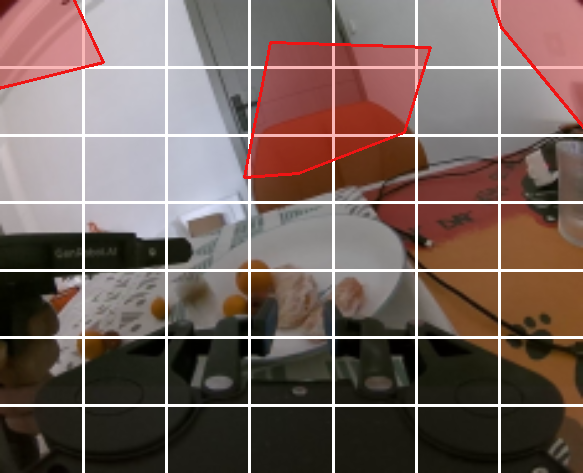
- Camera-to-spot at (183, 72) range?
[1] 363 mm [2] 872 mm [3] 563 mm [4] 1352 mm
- [4] 1352 mm
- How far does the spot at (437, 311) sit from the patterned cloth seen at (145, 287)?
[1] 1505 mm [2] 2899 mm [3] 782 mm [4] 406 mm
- [4] 406 mm
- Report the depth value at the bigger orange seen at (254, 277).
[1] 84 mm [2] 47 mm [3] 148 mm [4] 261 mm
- [4] 261 mm
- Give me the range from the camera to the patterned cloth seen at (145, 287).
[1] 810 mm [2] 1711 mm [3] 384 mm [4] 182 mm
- [3] 384 mm
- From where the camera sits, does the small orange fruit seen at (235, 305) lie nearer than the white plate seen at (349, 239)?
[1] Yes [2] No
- [1] Yes
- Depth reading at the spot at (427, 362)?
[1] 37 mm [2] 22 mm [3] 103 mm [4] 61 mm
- [4] 61 mm
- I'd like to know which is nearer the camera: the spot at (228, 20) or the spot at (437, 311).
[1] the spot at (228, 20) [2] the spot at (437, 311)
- [2] the spot at (437, 311)
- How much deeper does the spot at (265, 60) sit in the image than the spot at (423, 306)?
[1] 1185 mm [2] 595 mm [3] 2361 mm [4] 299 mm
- [1] 1185 mm
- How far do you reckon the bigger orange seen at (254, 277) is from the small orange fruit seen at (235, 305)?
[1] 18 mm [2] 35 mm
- [2] 35 mm
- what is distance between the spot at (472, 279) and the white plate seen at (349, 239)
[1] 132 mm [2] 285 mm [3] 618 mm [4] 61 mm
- [1] 132 mm
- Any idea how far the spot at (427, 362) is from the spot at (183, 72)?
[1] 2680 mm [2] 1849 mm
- [2] 1849 mm
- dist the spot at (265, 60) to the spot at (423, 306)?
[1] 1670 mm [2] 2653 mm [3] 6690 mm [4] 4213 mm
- [1] 1670 mm
